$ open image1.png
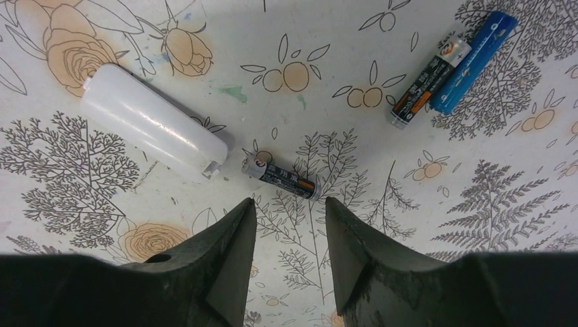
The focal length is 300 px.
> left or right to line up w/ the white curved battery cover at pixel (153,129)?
Should be left.
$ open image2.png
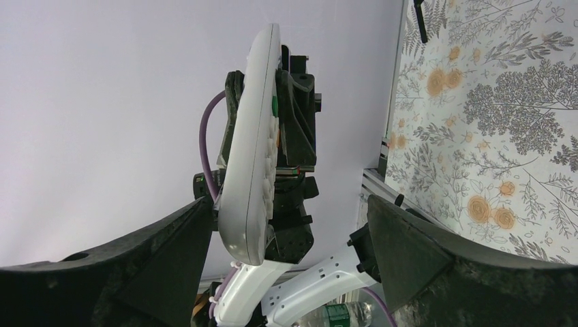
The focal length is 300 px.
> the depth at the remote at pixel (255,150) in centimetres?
Roughly 12.9 centimetres from the viewpoint.
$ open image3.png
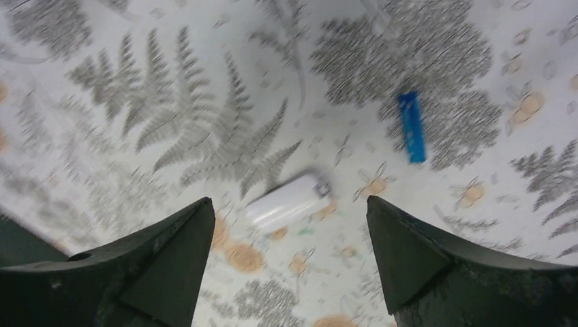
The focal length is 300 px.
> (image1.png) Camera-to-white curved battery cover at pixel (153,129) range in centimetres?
I'd say 12.4 centimetres.
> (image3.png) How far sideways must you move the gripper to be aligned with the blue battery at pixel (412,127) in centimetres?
My estimate is 6.9 centimetres to the right.
